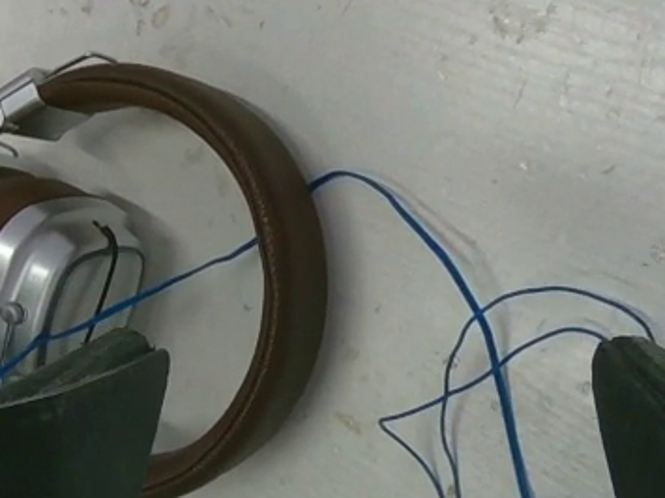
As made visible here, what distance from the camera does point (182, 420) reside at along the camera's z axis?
0.319 m

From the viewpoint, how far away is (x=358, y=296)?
27.7cm

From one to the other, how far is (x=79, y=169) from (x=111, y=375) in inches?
9.05

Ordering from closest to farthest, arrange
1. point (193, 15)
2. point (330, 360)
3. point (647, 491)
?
point (647, 491) < point (330, 360) < point (193, 15)

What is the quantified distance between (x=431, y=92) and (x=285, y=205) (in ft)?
0.193

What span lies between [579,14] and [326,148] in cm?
9.4

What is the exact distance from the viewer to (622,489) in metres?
0.130

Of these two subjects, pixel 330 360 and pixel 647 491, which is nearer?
pixel 647 491

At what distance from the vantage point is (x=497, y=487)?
0.255 m

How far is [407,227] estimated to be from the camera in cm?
26.6

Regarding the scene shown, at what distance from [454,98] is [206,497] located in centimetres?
17.6

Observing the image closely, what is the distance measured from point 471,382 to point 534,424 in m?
0.023

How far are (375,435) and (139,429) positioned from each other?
0.486ft

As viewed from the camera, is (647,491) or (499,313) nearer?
(647,491)

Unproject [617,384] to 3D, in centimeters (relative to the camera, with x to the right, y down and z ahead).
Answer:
(4.7, 2.3, 13.2)

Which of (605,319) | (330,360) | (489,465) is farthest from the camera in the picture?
(330,360)

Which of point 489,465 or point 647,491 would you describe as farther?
point 489,465

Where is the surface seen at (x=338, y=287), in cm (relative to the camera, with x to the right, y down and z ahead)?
(0.3, 1.3, 28.0)

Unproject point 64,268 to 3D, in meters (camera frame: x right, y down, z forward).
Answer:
(-0.087, 0.006, 0.273)

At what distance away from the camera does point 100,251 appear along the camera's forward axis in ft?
0.932

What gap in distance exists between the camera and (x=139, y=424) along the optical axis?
139 millimetres

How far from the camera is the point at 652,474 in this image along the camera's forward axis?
4.52 inches

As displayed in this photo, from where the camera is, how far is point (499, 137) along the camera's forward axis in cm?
24.9
